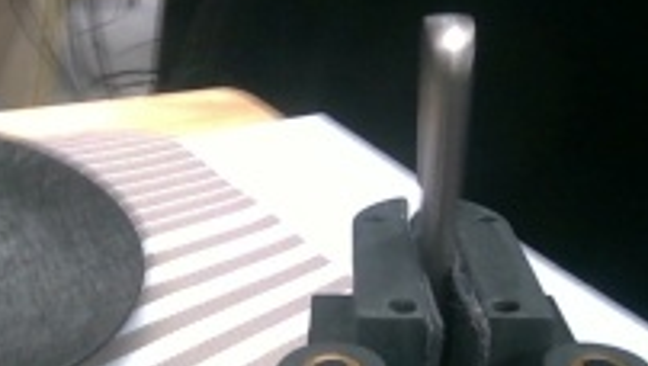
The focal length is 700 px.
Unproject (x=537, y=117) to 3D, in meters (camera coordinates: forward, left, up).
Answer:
(1.071, -0.331, 0.101)

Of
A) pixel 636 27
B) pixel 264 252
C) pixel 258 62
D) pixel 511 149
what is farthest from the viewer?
pixel 258 62

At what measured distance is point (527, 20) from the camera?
3.534 ft

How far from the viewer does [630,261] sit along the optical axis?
983 millimetres

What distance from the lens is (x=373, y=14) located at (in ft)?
4.397

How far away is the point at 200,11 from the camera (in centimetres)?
144.1

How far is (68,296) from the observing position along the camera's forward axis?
316 millimetres

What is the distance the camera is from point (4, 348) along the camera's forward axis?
0.281 meters

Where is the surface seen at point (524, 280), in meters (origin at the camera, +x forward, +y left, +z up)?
(0.084, -0.025, -0.012)

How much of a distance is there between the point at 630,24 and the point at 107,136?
759 mm

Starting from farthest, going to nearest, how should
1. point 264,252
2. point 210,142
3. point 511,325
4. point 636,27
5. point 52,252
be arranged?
point 636,27 > point 210,142 > point 264,252 > point 52,252 > point 511,325

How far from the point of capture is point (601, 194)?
3.289 feet

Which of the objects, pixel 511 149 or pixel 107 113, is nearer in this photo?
pixel 107 113

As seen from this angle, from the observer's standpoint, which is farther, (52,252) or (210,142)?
(210,142)

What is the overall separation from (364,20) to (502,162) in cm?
42.3

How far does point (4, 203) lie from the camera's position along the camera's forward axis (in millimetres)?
361

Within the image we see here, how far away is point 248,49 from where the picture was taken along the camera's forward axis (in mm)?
1506

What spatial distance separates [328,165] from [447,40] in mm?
477

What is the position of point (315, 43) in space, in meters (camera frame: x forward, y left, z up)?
(1.492, 0.015, 0.293)

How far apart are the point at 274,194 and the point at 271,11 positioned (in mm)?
1064

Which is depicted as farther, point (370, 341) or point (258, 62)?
point (258, 62)

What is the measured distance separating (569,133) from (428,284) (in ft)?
3.336

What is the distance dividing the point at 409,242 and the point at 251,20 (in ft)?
4.688
